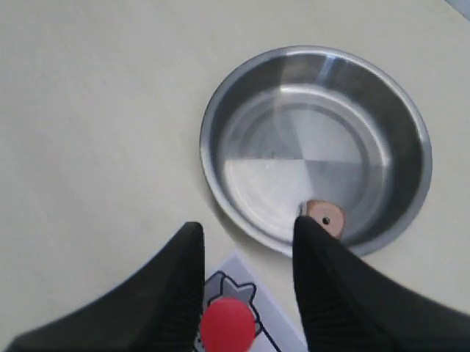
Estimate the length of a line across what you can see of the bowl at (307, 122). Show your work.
Physical span ≈ 17.3 cm
Edge pixels: (200, 152), (430, 149)
Apparent span = √((430 - 200)² + (152 - 149)²) = 230 px
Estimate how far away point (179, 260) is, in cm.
8.9
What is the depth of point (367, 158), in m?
0.314
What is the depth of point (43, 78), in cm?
34.1
